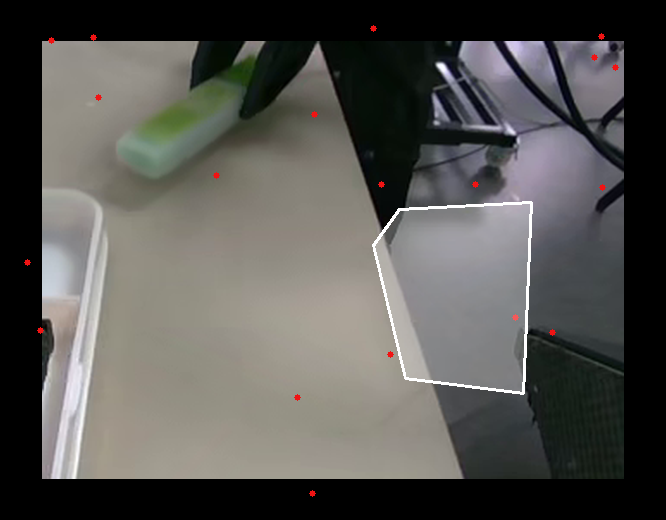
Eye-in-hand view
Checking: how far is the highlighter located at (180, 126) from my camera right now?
About 32.0cm.
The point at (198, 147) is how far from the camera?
About 32.9cm.
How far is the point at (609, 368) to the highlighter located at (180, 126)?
About 26.8cm.
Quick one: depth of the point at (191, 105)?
About 33.6cm.
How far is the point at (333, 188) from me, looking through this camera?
About 33.5cm.
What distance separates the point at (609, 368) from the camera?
About 8.6cm.
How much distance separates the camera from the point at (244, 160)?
About 34.1cm.
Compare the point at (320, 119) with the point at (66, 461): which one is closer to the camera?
The point at (66, 461).
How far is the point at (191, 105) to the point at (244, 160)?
About 3.8cm.
